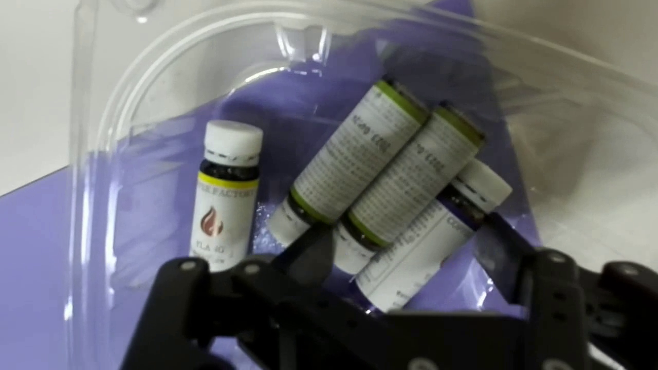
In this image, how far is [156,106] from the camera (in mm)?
160

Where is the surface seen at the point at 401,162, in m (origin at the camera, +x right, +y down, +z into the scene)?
(0.028, -0.009, 0.147)

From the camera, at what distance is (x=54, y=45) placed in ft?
0.50

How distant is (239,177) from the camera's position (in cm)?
14.3

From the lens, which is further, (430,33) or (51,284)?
(51,284)

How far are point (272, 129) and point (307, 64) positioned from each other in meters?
0.03

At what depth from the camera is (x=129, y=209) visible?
0.17 metres

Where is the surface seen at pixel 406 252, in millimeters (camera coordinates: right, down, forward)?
(32, 27, 157)

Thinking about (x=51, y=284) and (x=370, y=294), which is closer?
(x=370, y=294)

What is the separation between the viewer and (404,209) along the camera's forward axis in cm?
15.1

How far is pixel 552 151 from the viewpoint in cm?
16.9

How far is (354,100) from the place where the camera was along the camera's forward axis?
16.1 centimetres

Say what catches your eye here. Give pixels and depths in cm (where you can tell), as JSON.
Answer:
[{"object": "purple-banded bottle", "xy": [416, 252], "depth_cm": 15.5}, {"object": "yellow-banded bottle", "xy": [223, 221], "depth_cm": 14.7}, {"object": "clear plastic container", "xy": [85, 216]}]

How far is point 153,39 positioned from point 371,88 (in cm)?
9.1

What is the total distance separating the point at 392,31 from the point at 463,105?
0.04 m

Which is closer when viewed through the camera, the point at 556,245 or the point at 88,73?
the point at 88,73

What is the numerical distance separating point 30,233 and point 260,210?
0.356 ft

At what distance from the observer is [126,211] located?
0.17 meters
